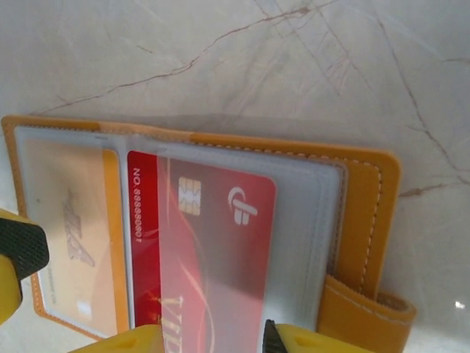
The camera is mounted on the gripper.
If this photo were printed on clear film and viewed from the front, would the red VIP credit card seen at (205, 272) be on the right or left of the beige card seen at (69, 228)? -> Right.
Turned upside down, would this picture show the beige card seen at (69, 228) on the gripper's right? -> Yes.
